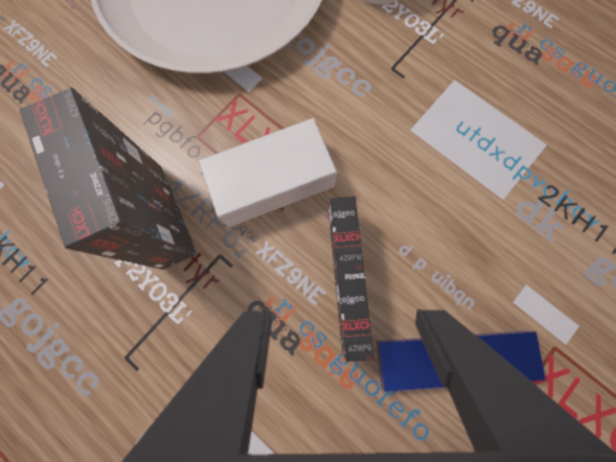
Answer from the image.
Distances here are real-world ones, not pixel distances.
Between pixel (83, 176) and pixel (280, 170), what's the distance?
~12.1 centimetres
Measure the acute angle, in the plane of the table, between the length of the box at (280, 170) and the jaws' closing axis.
~21 degrees
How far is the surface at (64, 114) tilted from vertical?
~90 degrees
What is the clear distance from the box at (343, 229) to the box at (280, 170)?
~1.8 centimetres
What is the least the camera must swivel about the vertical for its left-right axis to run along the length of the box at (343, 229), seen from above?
~85 degrees
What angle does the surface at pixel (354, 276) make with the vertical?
~90 degrees
